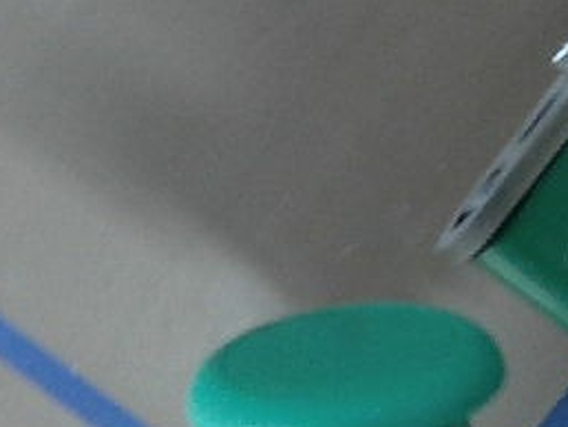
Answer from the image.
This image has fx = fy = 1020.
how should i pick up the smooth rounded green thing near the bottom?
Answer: grip it gently from its sides, since the rounded top looks smooth and could slip.
Report the depth value at the point at (558, 397). A rough figure will do.
Answer: 27 cm.
At what distance from the camera does the point at (169, 297) appear? A rough figure will do.
Answer: 28 cm.
The point at (341, 392) is it farther from camera than the point at (160, 129)?
Answer: No.
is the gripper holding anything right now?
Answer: nothing that can be seen
Which one is farther, camera-wise: the point at (27, 191) or the spot located at (350, 390)?
Answer: The point at (27, 191).
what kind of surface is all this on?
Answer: a plain greyish surface with blue stripes
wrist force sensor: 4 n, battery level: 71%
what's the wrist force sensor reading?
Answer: the wrist force sensor reads 4 n.
